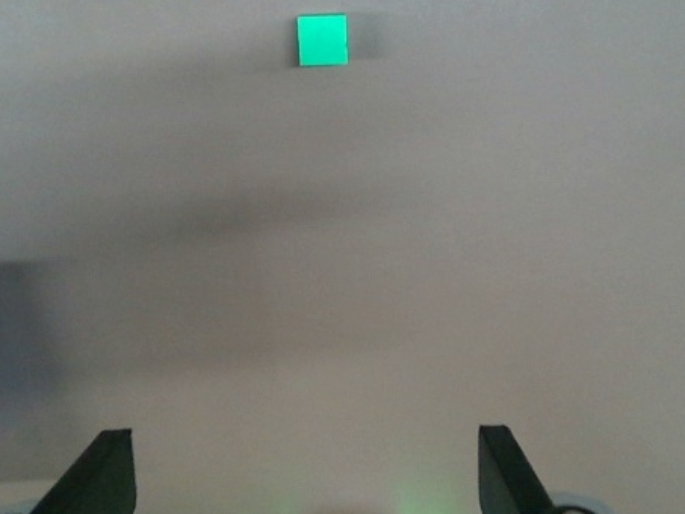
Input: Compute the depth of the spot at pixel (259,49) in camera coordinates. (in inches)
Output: 17.9 inches
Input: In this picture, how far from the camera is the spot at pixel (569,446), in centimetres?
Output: 62.8 centimetres
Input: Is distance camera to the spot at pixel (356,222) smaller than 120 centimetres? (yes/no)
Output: Yes
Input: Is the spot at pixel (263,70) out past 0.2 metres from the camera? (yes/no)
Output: Yes
